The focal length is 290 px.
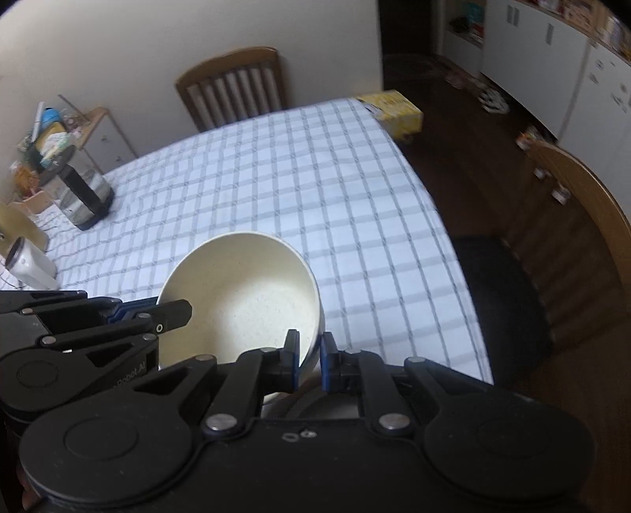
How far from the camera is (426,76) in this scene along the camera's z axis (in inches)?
79.95

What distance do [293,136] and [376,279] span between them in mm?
369

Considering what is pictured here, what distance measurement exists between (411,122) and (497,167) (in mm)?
717

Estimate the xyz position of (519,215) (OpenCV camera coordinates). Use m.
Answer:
(0.572, -0.145, 0.643)

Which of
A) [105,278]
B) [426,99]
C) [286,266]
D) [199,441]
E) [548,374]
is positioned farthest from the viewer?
[426,99]

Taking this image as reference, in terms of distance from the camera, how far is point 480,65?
5.547 feet

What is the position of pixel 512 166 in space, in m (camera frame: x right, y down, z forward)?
(1.240, -0.627, 1.404)

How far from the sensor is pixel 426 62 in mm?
2173

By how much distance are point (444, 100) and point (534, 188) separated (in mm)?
1746

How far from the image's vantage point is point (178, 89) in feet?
3.145

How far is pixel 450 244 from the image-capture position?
39.3 cm

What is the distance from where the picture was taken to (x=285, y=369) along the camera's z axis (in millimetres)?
97

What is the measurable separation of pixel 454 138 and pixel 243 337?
1905 mm

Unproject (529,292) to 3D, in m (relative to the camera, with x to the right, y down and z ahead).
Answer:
(0.601, 0.064, 0.640)

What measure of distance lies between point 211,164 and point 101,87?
0.985 metres

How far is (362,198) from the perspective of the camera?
1.503 ft

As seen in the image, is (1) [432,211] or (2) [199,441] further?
(1) [432,211]

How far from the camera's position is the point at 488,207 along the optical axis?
128.6cm

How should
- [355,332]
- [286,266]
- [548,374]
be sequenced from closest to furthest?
[286,266]
[355,332]
[548,374]

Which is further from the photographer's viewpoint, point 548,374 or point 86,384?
point 548,374

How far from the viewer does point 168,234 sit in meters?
0.493

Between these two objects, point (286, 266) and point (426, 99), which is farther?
point (426, 99)

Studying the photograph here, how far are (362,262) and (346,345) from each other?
0.118 m
